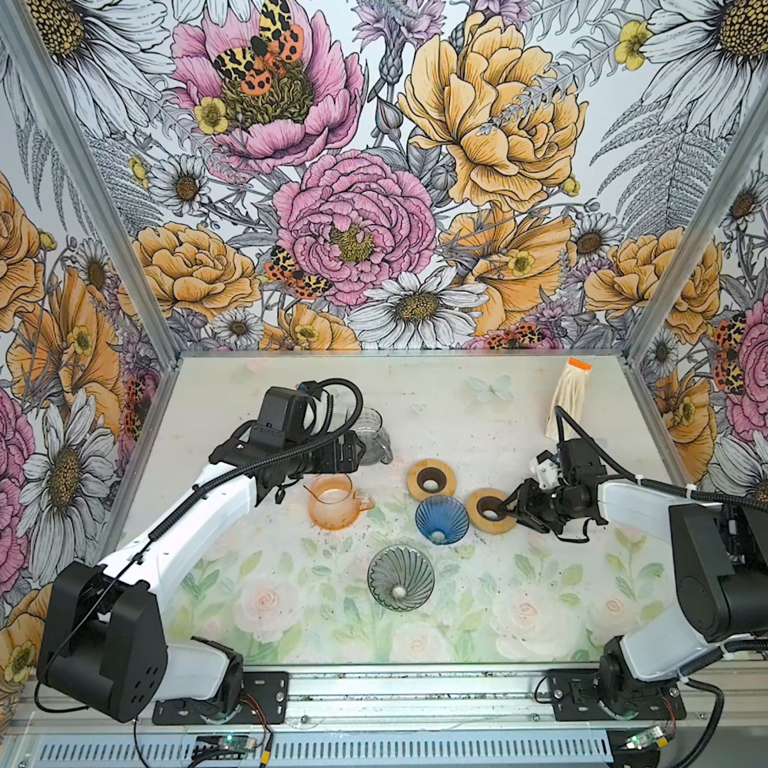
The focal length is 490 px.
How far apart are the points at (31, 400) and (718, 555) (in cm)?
95.9
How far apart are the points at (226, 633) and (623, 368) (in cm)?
107.6
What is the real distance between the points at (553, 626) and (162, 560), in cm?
66.0
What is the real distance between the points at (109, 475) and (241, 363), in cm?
39.8
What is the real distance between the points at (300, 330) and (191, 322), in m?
0.269
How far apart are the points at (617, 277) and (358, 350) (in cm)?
64.1
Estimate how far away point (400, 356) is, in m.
1.280
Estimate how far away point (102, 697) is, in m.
0.418
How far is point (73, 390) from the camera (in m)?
0.885
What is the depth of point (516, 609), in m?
0.844
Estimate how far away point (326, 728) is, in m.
0.732
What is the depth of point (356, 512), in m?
0.944
